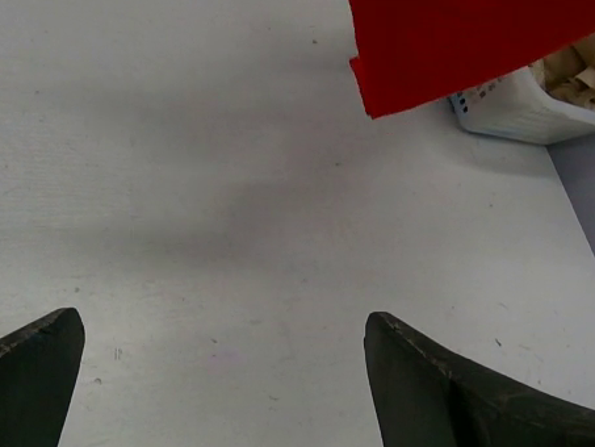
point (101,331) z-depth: 11.5 inches
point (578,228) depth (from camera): 28.4 inches
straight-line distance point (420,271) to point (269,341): 7.5 inches
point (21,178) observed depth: 11.9 inches
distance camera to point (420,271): 19.4 inches
